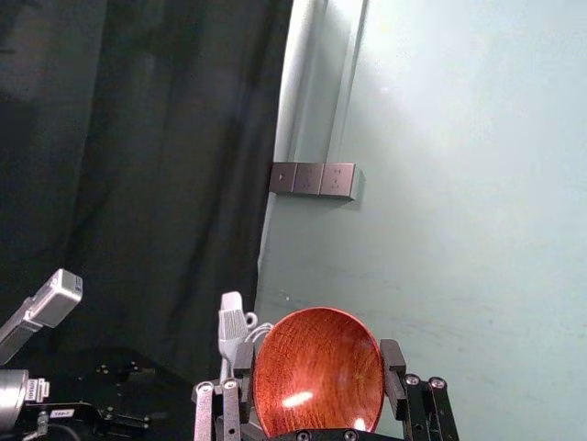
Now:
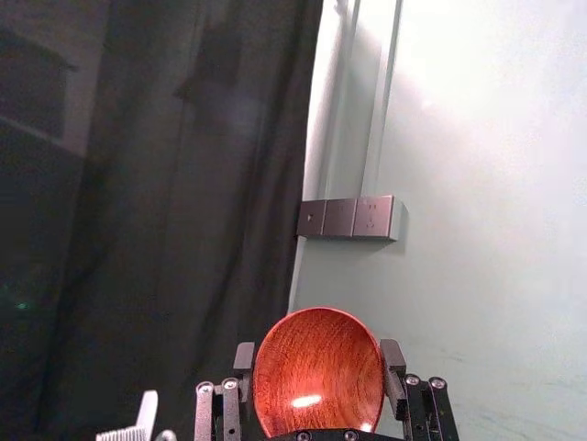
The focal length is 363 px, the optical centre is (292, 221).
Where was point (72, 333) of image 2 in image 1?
[77, 271]
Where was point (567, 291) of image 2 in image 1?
[473, 240]
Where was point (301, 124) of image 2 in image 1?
[274, 91]
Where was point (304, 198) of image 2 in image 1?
[276, 159]
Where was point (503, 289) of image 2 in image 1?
[431, 239]
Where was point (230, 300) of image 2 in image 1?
[211, 245]
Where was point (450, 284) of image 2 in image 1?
[394, 234]
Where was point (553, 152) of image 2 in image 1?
[475, 140]
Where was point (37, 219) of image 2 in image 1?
[46, 166]
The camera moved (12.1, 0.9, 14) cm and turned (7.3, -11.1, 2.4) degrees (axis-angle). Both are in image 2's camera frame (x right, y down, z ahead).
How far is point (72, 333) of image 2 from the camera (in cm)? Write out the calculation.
Match in image 1: (77, 271)
Lens distortion: small
With the camera's turn undone = (77, 271) rotated by (-7.3, 11.1, -2.4) degrees = (162, 320)
Disparity in x = 162 - 72 = 90 px
Pixels from centre = 162 - 292 = -130 px
Depth = (focal length * move right - pixels from centre * move ahead) / disparity = (363 * 12.1 - (-130) * 14) / 90 = (4392.3 - (-1820)) / 90 = 6212.3 / 90 = 69.0 cm
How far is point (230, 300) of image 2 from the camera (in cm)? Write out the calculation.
Match in image 1: (211, 245)
Lens distortion: small
With the camera's turn undone = (211, 245) rotated by (-7.3, 11.1, -2.4) degrees = (284, 293)
Disparity in x = 284 - 230 = 54 px
Pixels from centre = 284 - 292 = -8 px
Depth = (focal length * move right - pixels from centre * move ahead) / disparity = (363 * 12.1 - (-8) * 14) / 54 = (4392.3 - (-112)) / 54 = 4504.3 / 54 = 83.4 cm
